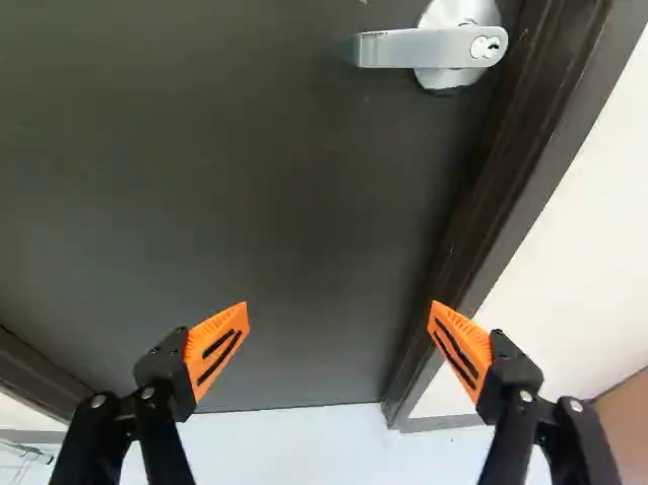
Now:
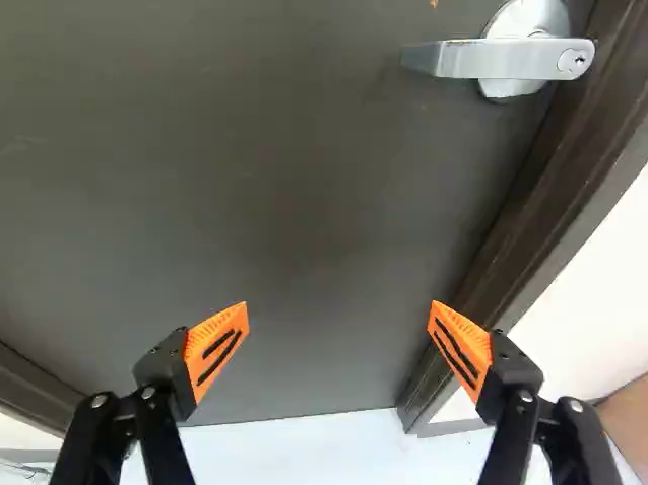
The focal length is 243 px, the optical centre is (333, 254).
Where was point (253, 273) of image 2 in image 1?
[223, 259]
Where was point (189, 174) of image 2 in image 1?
[153, 161]
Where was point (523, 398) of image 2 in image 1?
on the gripper
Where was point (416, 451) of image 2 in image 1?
[400, 448]
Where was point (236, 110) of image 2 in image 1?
[191, 101]
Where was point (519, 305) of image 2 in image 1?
[475, 294]
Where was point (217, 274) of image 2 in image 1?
[189, 259]
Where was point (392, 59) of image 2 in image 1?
[331, 53]
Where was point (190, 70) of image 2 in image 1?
[147, 65]
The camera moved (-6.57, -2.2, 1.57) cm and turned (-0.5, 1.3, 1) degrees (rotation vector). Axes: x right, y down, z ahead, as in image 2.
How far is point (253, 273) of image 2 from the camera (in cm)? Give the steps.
In image 1: (223, 259)
Lens distortion: small
With the camera's turn undone = (223, 259) rotated by (0.5, -1.3, -1) degrees = (216, 259)
Disparity in x = 216 - 253 = -37 px
Pixels from centre = 216 - 333 = -117 px
Depth = (focal length · move right - pixels from centre · move ahead) / disparity = (243 · (-6.57) - (-117) · 1.57) / (-37) = (-1596.51 - (-183.69)) / (-37) = -1412.82 / (-37) = 38.2 cm
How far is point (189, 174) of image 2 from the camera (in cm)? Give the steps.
In image 1: (153, 161)
Lens distortion: small
With the camera's turn undone = (153, 161) rotated by (0.5, -1.3, -1) degrees = (142, 160)
Disparity in x = 142 - 189 = -47 px
Pixels from centre = 142 - 333 = -191 px
Depth = (focal length · move right - pixels from centre · move ahead) / disparity = (243 · (-6.57) - (-191) · 1.57) / (-47) = (-1596.51 - (-299.87)) / (-47) = -1296.64 / (-47) = 27.6 cm
